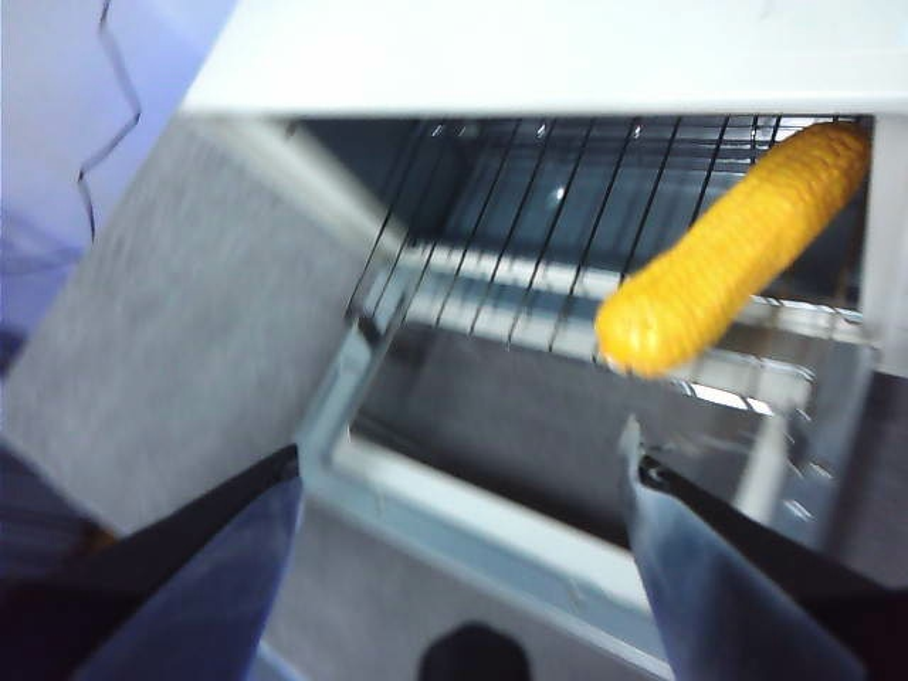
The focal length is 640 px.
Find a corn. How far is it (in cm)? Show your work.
Pixel: (678, 304)
Opposite edges: (705, 212), (768, 283)
Size in pixels = √((768 - 705)² + (283 - 212)²) = 95 px
Real size ≈ 3.6 cm
Distance = focal length × real size / size in pixels = 640 × 3.6 / 95 = 24.3 cm
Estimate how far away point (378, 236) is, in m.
0.396
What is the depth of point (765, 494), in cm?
31.3
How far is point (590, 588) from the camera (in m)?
0.333
